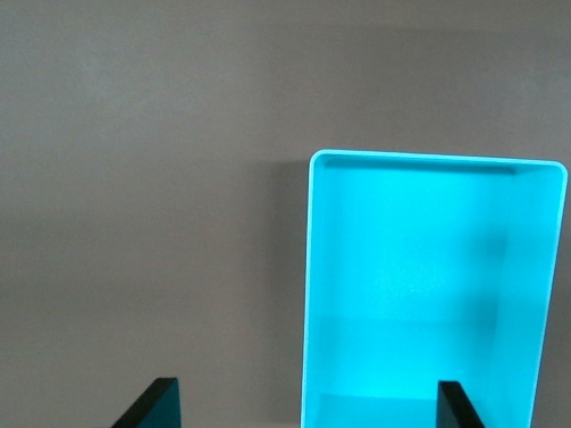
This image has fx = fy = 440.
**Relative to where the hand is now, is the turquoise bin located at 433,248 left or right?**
right

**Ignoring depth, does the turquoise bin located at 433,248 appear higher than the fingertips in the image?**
yes

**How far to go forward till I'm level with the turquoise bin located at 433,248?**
around 34.8 cm

